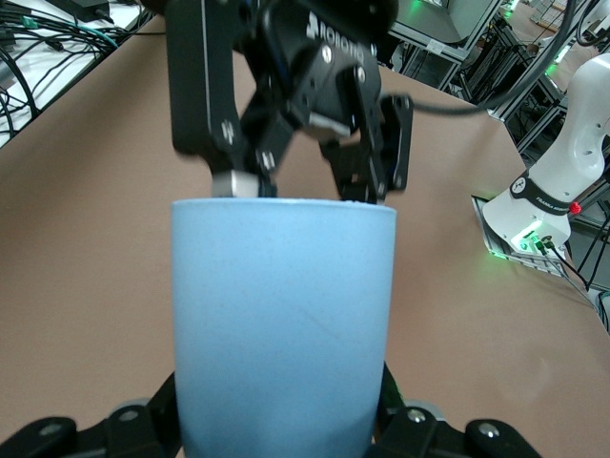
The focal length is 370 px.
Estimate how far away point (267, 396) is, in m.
0.113
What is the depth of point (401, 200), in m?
0.832
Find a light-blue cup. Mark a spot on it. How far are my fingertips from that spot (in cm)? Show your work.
Where the fingertips would meet: pixel (284, 373), depth: about 16.4 cm
Light-blue cup: pixel (282, 281), depth: about 11.0 cm
Forward = object depth - fingertip depth = 11.0 - 16.4 = -5.4 cm
Right of the fingertips: about 0.3 cm
Down from the fingertips: about -4.8 cm
Distance = sqrt(forward^2 + right^2 + down^2) = sqrt((-5.4)^2 + 0.3^2 + (-4.8)^2) = 7.2 cm
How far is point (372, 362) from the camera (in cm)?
12.9
